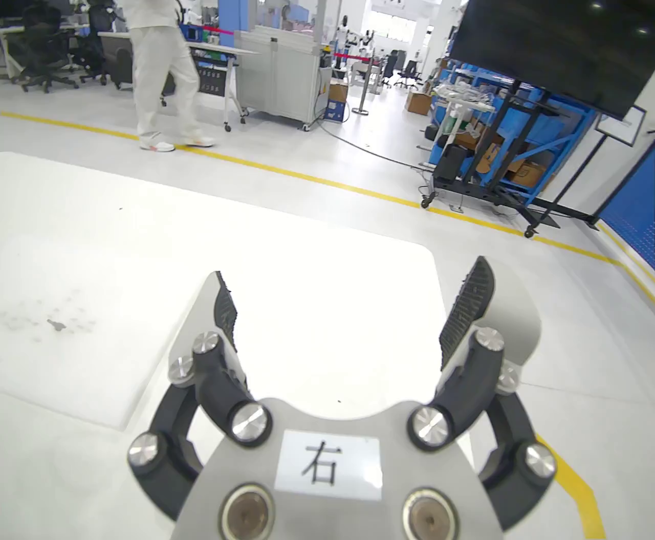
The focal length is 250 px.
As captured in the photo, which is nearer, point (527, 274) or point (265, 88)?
point (527, 274)

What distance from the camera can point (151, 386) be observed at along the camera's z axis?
0.791 ft

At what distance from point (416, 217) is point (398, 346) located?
1.859m

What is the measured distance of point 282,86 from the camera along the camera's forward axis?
2.698m

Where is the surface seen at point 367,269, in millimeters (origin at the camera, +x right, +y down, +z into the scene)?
(69, 25, 430)

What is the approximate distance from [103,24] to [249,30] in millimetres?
2025

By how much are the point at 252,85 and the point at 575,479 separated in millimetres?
3891

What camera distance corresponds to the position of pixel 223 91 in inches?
98.79

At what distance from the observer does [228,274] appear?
0.363m

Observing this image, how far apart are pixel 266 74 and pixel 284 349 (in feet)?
10.586

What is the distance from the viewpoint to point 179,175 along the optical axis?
1835mm

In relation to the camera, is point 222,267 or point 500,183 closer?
point 222,267

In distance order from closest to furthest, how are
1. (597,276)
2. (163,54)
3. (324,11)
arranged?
(163,54) < (597,276) < (324,11)

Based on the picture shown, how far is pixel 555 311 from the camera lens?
4.884ft

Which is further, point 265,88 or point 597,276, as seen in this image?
point 265,88

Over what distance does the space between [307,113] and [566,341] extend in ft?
10.083

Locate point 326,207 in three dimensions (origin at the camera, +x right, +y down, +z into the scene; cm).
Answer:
(-1.0, -36.3, 189.2)

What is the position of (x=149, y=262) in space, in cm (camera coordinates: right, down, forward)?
(-26.3, 1.2, 34.9)

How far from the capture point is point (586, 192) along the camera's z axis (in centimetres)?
231.2

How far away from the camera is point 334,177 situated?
7.493 feet

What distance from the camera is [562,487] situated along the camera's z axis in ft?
2.667

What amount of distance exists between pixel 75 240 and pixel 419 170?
2985mm

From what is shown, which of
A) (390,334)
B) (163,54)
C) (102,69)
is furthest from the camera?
(102,69)
